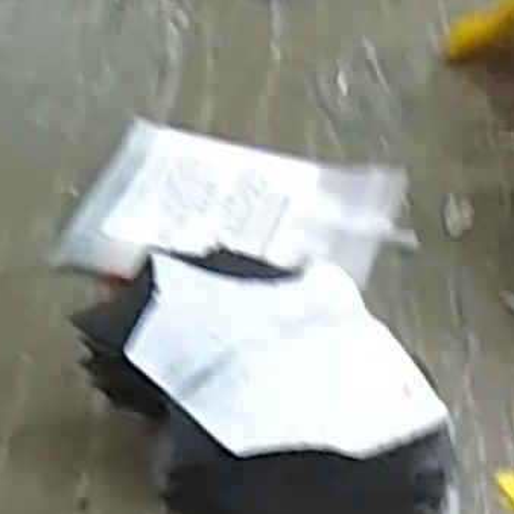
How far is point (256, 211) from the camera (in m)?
0.552
